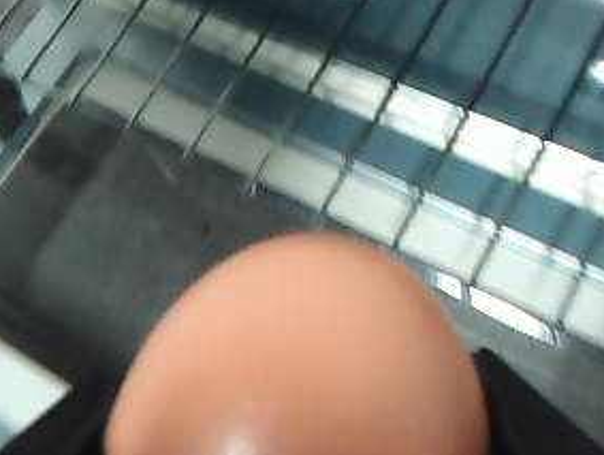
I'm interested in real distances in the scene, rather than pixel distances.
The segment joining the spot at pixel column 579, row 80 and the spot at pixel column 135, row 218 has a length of 171mm.
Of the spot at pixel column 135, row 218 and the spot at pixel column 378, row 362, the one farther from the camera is the spot at pixel column 135, row 218.
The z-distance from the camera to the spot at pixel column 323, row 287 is 99mm.
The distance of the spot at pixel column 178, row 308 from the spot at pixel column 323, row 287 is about 17mm.
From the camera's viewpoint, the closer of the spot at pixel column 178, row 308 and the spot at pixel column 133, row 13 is the spot at pixel column 178, row 308.
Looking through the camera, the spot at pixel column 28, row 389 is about 352mm away.
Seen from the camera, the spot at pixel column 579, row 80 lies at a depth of 327mm.
